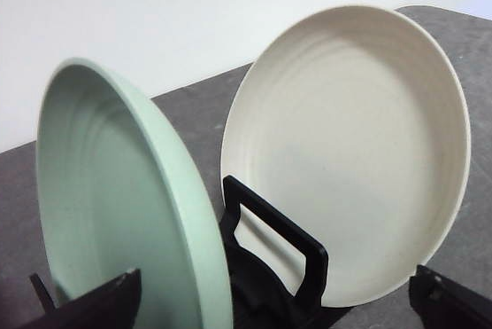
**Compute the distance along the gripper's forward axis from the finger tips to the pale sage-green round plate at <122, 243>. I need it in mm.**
82 millimetres

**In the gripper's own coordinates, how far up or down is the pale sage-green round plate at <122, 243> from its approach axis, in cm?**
Down by 2.8 centimetres

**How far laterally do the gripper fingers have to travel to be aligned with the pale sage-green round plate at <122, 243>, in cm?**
Left by 8.5 centimetres

